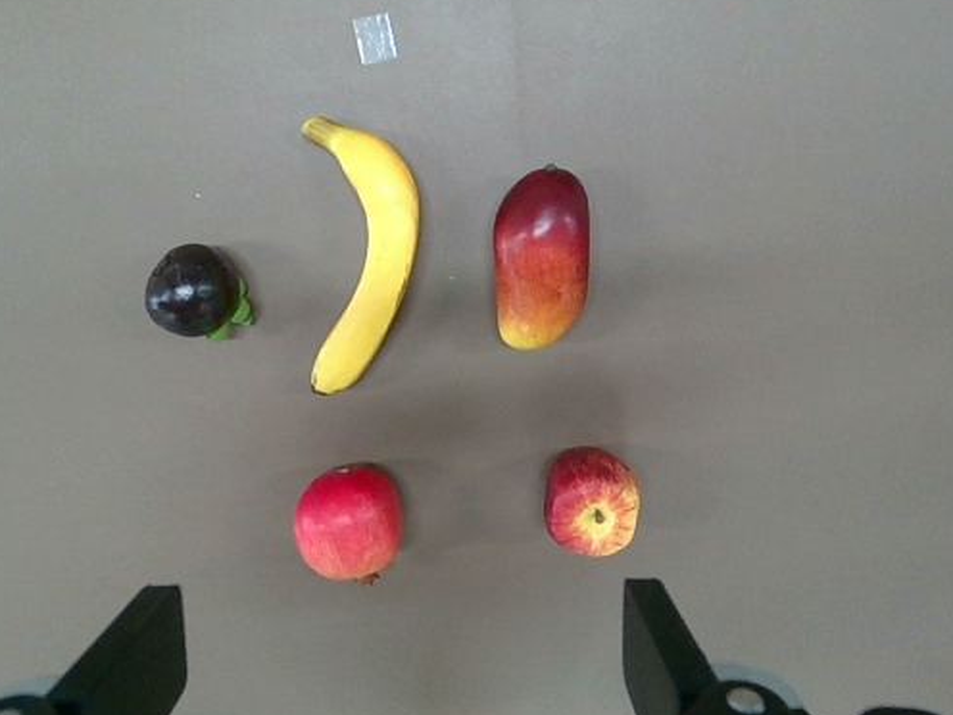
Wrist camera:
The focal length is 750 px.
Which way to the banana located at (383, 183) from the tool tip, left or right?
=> left
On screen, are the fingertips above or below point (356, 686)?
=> above
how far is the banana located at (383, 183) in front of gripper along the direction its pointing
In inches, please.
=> about 13.1 inches
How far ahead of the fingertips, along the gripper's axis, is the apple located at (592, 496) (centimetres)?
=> about 33.0 centimetres
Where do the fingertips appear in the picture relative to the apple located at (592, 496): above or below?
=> below
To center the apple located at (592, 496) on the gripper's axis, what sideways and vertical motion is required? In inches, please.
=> 4.0 inches right and 3.4 inches down
